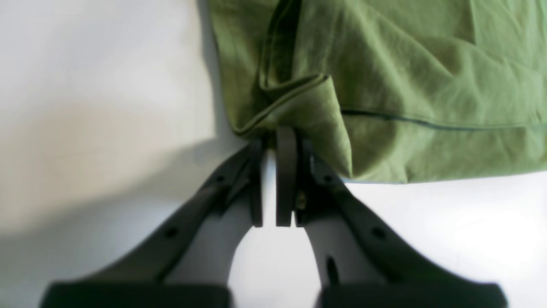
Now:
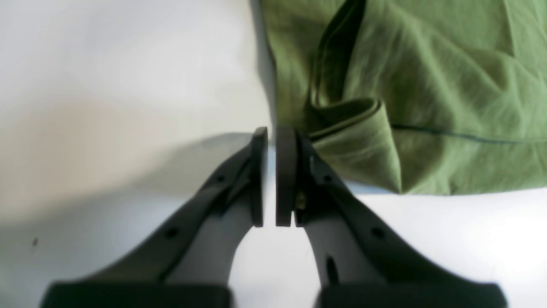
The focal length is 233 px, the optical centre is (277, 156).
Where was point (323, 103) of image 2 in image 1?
[271, 85]
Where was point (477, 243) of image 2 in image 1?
[437, 230]
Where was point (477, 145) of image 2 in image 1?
[432, 132]
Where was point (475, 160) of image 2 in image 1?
[431, 147]
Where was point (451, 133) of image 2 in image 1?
[402, 118]
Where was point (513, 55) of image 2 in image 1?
[473, 43]
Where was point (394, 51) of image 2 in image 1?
[338, 33]
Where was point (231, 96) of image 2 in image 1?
[173, 81]
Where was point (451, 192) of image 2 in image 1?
[408, 179]
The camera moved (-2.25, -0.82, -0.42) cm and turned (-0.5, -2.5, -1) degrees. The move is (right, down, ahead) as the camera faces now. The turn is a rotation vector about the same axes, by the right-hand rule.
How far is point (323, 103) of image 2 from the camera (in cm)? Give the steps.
Same point in image 1: (271, 85)
Lens distortion: small
Corrected for the turn = (271, 85) rotated by (0.5, 2.5, 1) degrees = (282, 83)
Shift in x = 282 - 323 = -41 px
Pixels from centre = 282 - 277 = 5 px
Depth = (focal length * move right - pixels from centre * move ahead) / shift = (233 * (-2.25) - 5 * (-0.42)) / (-41) = (-524.25 - (-2.1)) / (-41) = -522.15 / (-41) = 12.7 cm
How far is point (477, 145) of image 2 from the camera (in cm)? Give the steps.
Same point in image 1: (432, 132)
Lens distortion: small
Corrected for the turn = (432, 132) rotated by (0.5, 2.5, 1) degrees = (448, 132)
Shift in x = 448 - 477 = -29 px
Pixels from centre = 448 - 277 = 171 px
Depth = (focal length * move right - pixels from centre * move ahead) / shift = (233 * (-2.25) - 171 * (-0.42)) / (-29) = (-524.25 - (-71.82)) / (-29) = -452.43 / (-29) = 15.6 cm
